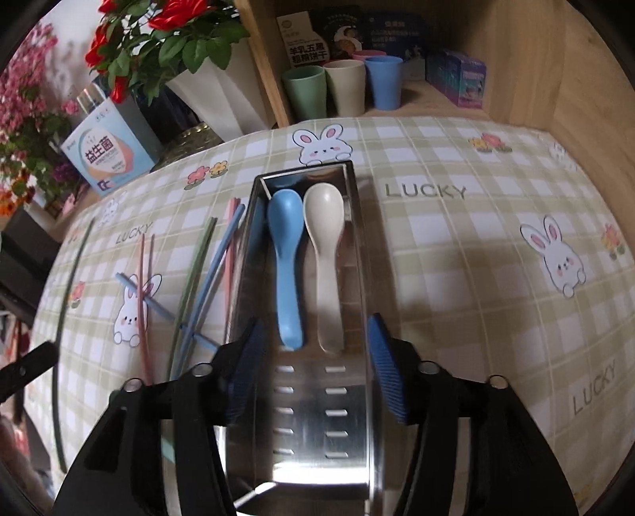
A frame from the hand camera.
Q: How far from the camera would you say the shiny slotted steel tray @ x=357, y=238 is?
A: 0.166 m
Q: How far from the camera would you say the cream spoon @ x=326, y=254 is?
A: 0.183 m
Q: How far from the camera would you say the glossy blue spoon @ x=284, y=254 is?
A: 0.201 m
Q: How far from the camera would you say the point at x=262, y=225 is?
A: 0.215 m
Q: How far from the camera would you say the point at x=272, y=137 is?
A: 0.333 m
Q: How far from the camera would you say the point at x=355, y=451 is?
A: 0.125 m
